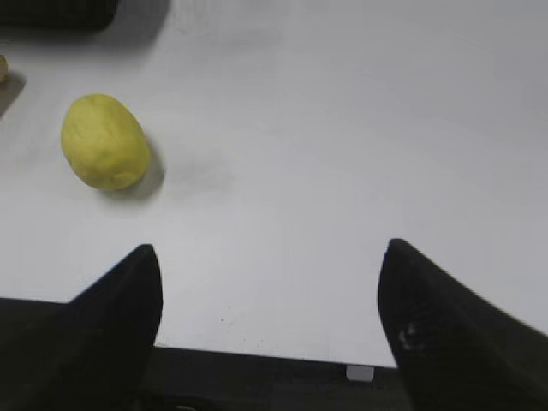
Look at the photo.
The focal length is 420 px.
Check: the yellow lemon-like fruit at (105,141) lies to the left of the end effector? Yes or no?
yes
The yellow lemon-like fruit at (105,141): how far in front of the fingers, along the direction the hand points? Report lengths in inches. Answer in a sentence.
The approach-axis offset between the TCP and the yellow lemon-like fruit at (105,141) is 8.0 in.
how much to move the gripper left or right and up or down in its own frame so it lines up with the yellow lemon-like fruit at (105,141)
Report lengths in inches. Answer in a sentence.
In the end effector's frame, pointing the fingers straight at the yellow lemon-like fruit at (105,141) calls for a shift of 4.7 in to the left and 0.9 in down.
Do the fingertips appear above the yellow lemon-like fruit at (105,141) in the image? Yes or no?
No.
